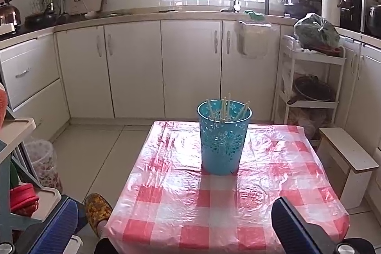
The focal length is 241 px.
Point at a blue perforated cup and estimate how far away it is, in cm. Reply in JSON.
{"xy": [224, 138], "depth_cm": 53.7}
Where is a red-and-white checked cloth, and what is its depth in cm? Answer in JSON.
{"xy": [214, 221], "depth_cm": 46.4}
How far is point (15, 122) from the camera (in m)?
0.352
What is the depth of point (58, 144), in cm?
157.6
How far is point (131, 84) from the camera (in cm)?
158.8
